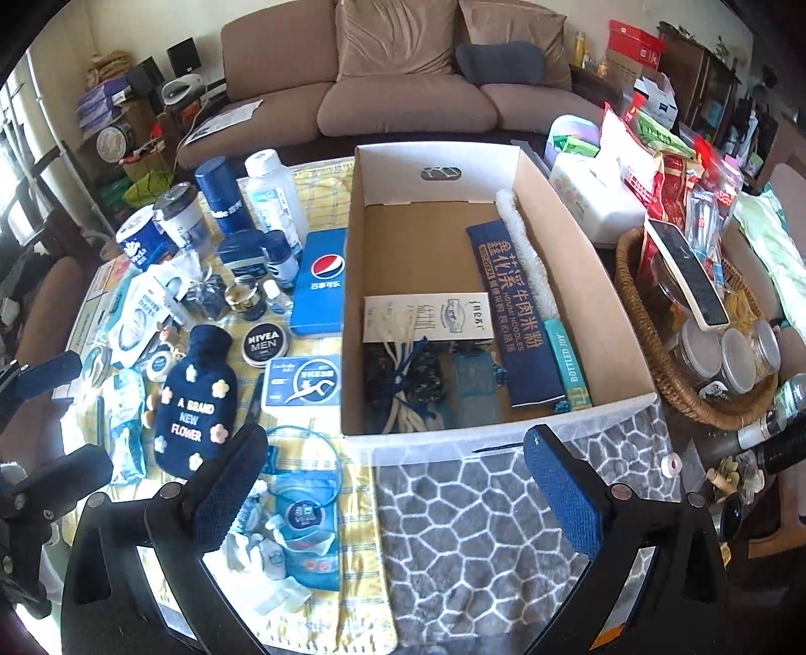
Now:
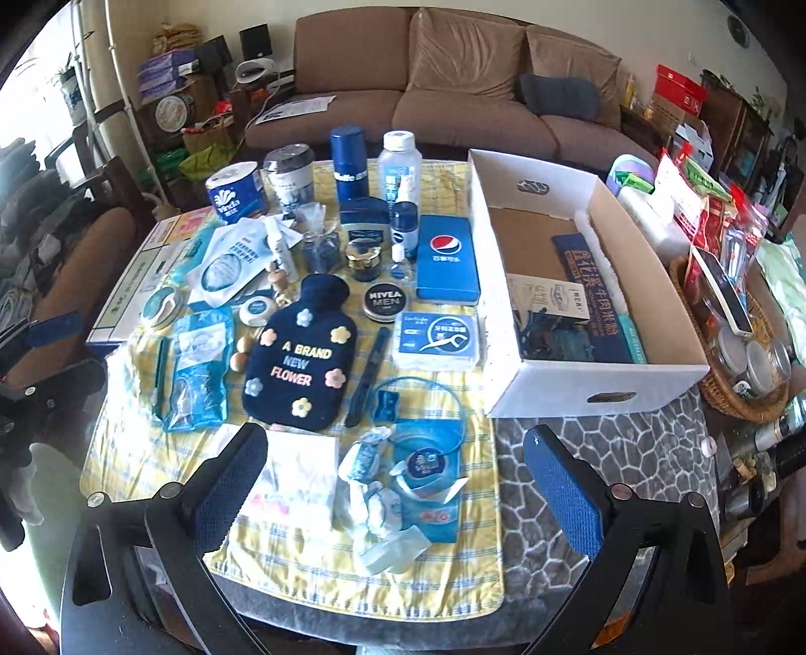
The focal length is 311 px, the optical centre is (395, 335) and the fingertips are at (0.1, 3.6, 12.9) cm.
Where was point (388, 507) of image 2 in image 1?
[266, 559]
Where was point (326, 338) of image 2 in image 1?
[209, 393]
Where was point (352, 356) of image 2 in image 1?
[235, 408]
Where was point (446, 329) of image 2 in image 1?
[313, 375]
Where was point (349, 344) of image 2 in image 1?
[229, 397]
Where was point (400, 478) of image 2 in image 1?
[276, 531]
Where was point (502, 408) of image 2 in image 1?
[372, 462]
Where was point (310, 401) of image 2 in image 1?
[201, 456]
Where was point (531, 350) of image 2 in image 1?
[412, 388]
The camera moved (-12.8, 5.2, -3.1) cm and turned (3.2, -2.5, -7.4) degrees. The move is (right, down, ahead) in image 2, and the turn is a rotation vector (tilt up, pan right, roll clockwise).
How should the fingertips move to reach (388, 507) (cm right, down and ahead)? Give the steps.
In image 1: (266, 559)
Lens distortion: too large to triangulate
Depth ≈ 23.4 cm
Right of the camera ≈ -0.6 cm
Down from the camera ≈ 14.6 cm
Offset = (right, down, depth) - fingertips = (-0.6, 14.6, 23.4) - (0.1, 3.6, 12.9) = (-0.7, 11.0, 10.5) cm
If I closed now, would that point be between the fingertips? no
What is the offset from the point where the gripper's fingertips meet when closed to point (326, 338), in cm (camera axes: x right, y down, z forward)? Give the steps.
In image 1: (209, 393)
Lens distortion: too large to triangulate
Depth ≈ 33.5 cm
Right of the camera ≈ -7.6 cm
Down from the camera ≈ 0.4 cm
Offset = (right, down, depth) - fingertips = (-7.6, 0.4, 33.5) - (0.1, 3.6, 12.9) = (-7.7, -3.2, 20.6) cm
If I closed now, would that point be between the fingertips? no
